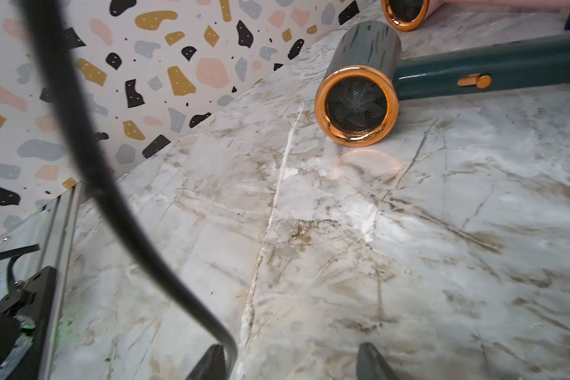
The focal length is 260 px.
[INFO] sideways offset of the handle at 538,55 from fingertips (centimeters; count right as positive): 18.5
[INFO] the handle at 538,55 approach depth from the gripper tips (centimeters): 16.2
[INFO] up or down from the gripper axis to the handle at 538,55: up
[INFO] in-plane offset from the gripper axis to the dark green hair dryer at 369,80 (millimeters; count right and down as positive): 64, -82
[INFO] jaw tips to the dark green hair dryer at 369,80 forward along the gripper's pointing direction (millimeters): 180
